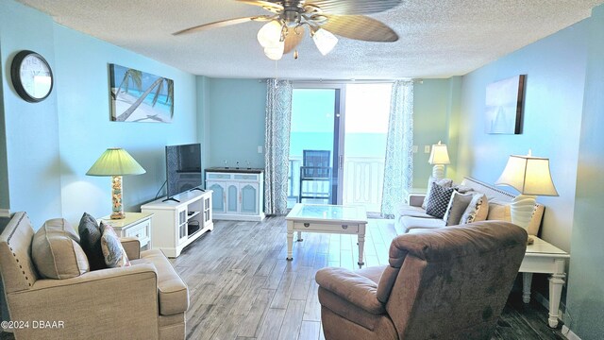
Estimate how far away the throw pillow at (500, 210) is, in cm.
335.8
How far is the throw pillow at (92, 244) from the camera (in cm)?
233.2
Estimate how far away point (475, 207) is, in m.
3.452
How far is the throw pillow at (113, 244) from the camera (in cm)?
232.4
